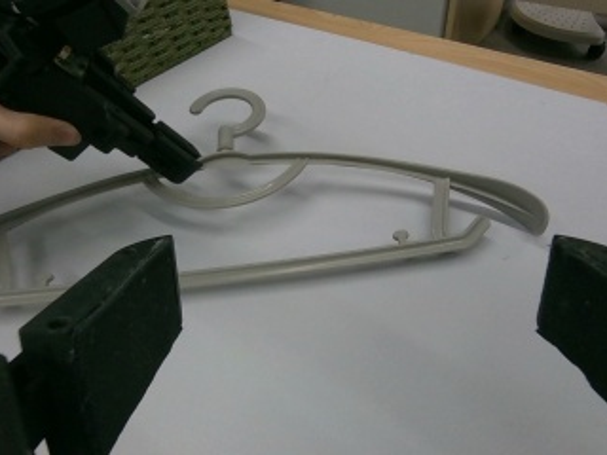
In the depth comparison of the hook at (257,112) and the surface at (387,184), the closer one is the surface at (387,184).
The surface at (76,126) sits 237 mm from the camera.
The depth of the surface at (490,211) is 285 mm.
Between the surface at (116,36) and the surface at (439,76), the one closer to the camera is the surface at (116,36).
The z-distance from the camera to the surface at (131,211) is 319 mm.
The depth of the surface at (503,129) is 345 mm.
The direct distance between the surface at (503,129) and the hook at (257,112) works out to 217 mm.
